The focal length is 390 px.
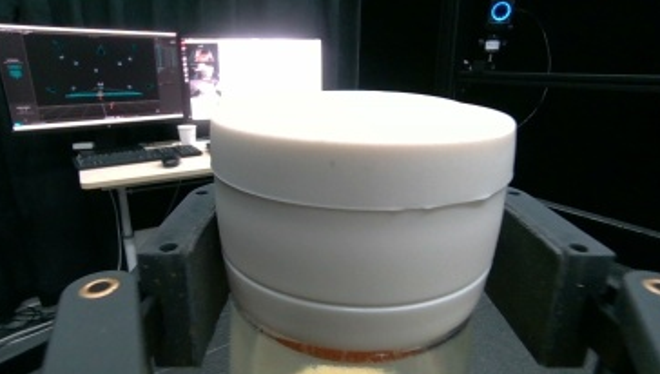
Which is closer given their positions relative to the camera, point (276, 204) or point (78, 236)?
point (276, 204)

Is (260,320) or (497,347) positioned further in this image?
(497,347)

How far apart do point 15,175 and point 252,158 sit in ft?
6.26

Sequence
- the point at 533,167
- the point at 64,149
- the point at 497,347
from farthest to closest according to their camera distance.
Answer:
the point at 64,149 > the point at 533,167 > the point at 497,347

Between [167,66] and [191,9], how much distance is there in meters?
0.28

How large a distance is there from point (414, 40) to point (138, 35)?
103.1 cm

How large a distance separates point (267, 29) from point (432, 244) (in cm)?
190.1

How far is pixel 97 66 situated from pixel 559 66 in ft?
4.94

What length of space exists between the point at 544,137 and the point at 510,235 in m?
1.24

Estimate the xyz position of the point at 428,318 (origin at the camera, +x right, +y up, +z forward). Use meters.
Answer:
(0.017, -0.022, 0.067)

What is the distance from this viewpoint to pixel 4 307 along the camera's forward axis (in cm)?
158.6

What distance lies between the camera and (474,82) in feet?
4.21

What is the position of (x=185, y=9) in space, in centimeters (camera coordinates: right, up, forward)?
(-59.4, 72.8, 159.1)

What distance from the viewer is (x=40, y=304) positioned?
5.595 ft

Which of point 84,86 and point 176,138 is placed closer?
point 84,86

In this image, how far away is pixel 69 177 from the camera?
5.263 ft

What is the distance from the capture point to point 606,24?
101.8 centimetres

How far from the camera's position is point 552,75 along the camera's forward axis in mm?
1062

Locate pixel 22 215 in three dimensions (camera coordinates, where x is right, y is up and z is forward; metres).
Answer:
(-1.262, -0.116, 1.552)

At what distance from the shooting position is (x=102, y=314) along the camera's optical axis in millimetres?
61

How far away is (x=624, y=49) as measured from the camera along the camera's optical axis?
0.99m

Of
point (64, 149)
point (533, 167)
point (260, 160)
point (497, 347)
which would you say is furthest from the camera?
point (64, 149)

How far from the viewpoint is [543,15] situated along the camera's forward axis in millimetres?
1144
